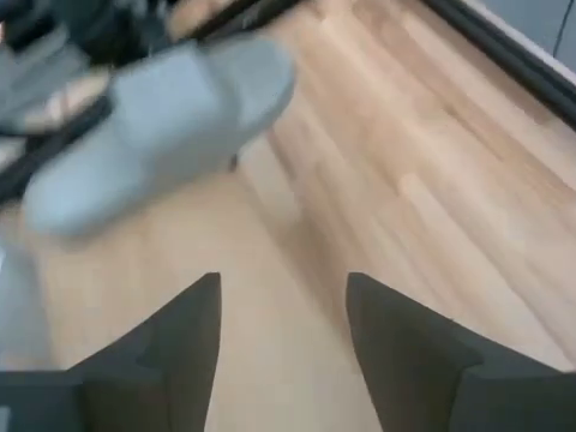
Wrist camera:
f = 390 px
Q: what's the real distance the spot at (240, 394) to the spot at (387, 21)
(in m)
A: 0.476 m
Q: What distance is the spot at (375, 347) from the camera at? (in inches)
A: 3.6 in
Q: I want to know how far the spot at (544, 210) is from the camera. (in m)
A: 0.366 m
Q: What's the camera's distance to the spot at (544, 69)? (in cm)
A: 40.4 cm
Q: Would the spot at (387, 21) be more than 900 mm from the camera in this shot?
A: nope
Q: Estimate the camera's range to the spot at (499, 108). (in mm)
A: 417 mm
